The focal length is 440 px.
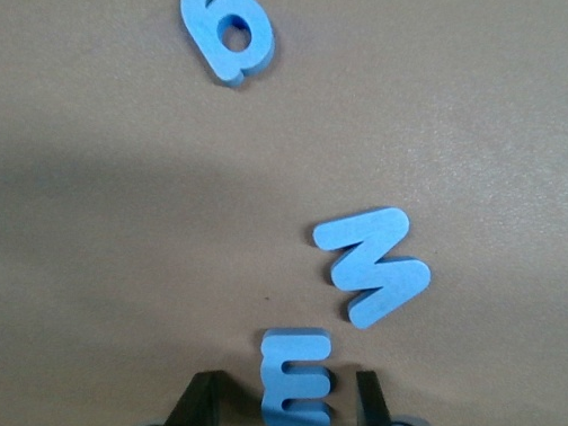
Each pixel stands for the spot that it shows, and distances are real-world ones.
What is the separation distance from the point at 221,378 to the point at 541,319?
0.118 meters

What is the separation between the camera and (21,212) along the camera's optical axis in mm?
156

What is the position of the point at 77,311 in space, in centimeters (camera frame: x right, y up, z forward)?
(-7.3, -3.5, 15.8)

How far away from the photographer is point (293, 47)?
5.83 inches

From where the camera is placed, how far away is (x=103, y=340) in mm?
158

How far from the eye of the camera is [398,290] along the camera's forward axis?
0.144 metres

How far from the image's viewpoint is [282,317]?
15.5 cm

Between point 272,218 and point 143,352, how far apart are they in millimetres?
67

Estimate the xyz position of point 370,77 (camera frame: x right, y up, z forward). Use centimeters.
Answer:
(2.9, 4.6, 14.8)

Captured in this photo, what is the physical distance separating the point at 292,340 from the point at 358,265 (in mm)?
34

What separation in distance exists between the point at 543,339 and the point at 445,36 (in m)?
0.114

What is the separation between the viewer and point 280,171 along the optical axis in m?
0.151

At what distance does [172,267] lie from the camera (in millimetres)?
155

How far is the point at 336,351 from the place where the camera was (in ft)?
0.507

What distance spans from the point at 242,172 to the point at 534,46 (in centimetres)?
10.9

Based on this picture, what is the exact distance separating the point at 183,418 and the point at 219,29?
119 mm

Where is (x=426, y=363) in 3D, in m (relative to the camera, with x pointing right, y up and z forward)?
(0.052, -0.055, 0.154)

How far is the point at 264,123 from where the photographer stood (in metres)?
0.150
